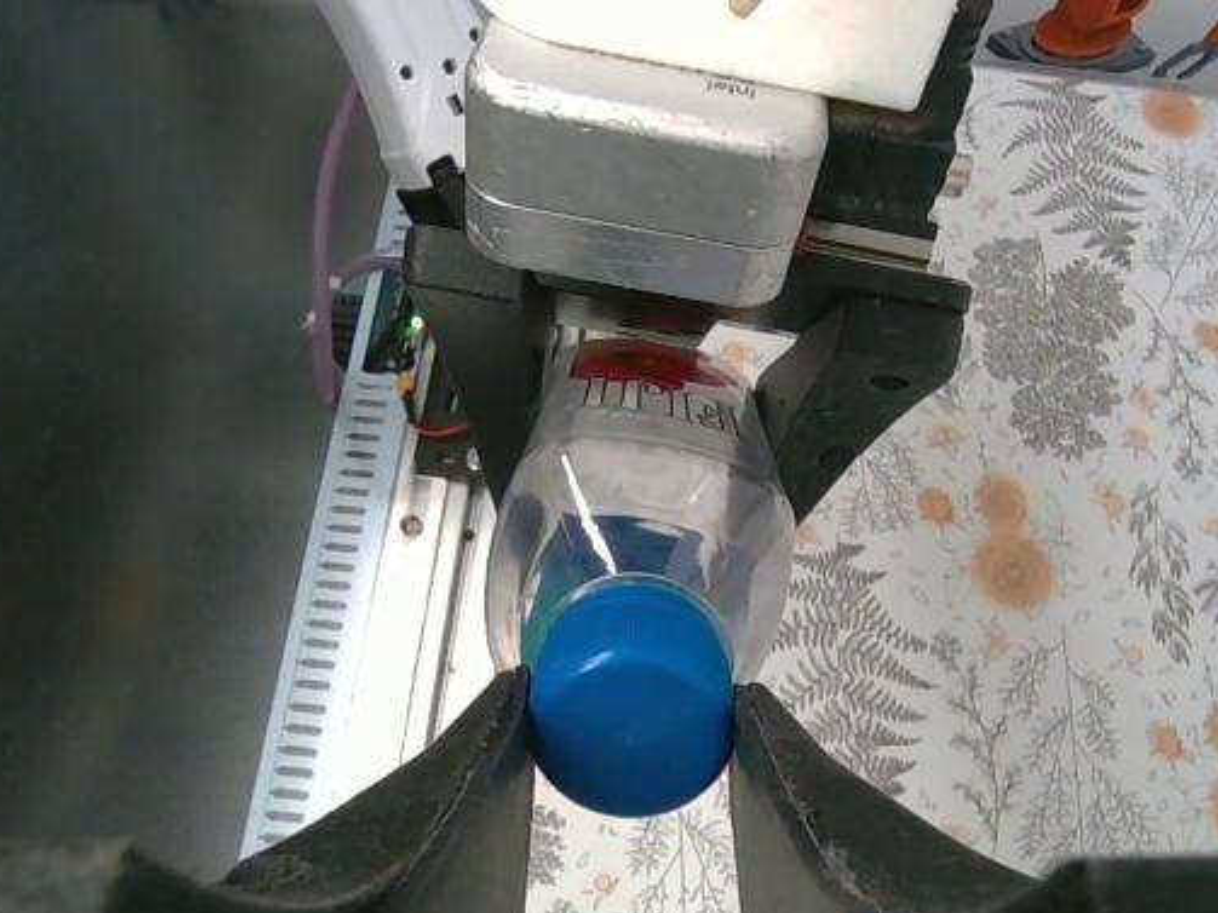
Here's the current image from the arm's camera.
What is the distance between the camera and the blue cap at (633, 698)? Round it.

13 cm

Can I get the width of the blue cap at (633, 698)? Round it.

3 cm

